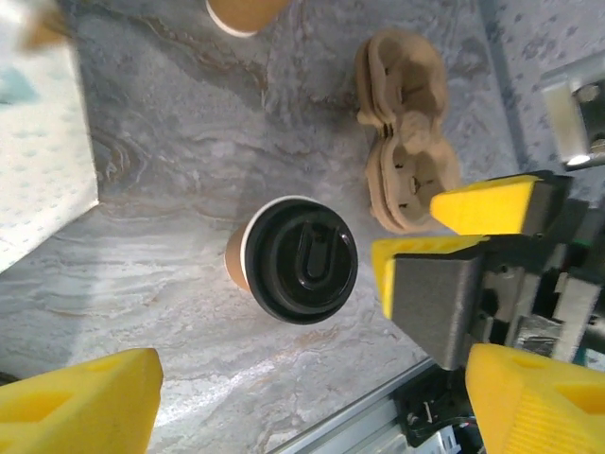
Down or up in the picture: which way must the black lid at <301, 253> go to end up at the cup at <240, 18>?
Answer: Up
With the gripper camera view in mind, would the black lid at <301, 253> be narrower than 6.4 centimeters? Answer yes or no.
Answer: No
